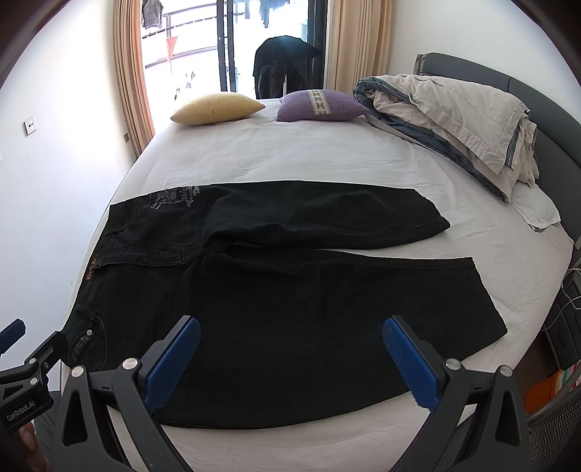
distance camera the spot at 218,246
(in inches) Roughly is fine.

12

checking depth order, the crumpled duvet seen at 454,116 or the spot at 123,196 nearer the camera?

spot at 123,196

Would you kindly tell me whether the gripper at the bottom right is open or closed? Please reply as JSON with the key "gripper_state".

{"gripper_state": "open"}

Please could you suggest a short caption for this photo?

Robot grippers facing clothes on a bed

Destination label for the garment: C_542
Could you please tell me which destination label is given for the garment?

The destination label given for the garment is C_542.

Can you tell me whether the spot at 203,315 or the purple pillow seen at 320,105 is closer to the camera?

spot at 203,315

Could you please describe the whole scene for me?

Two robotic grippers with blue pads reach in over a bed in a bright bedroom. Dark clothing is laid out on the pale bedding, and there are pillows and bunched-up bedding toward the far side. Behind the bed, curtains frame a large window or glass door with clothes hanging nearby.

How far off is the yellow pillow seen at 218,108 from whoever took this picture in inches? Roughly is fine.

28

